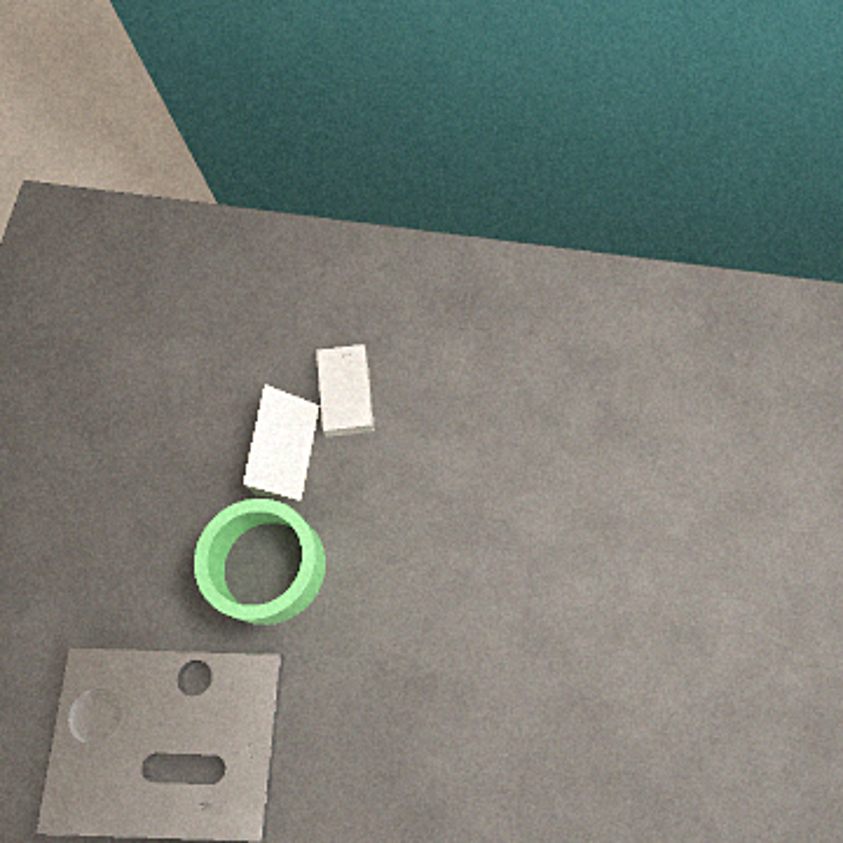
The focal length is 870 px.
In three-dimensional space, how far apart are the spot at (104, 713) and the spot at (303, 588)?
Roughly 19 cm
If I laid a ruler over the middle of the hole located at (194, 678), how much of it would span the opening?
Roughly 3 cm
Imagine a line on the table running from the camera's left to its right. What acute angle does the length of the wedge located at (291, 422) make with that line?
Roughly 82°
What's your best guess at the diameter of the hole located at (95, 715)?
Roughly 4 cm
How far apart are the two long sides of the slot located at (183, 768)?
Roughly 2 cm
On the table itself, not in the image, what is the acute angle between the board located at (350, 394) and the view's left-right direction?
Roughly 84°
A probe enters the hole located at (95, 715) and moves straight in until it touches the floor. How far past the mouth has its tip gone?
Roughly 1 cm
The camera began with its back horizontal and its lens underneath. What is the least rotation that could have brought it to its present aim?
Roughly 19°
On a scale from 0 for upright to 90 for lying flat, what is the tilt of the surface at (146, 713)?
Roughly 90°
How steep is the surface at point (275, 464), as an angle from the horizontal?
Roughly 45°
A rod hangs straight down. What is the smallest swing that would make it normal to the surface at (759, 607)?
Roughly 0°
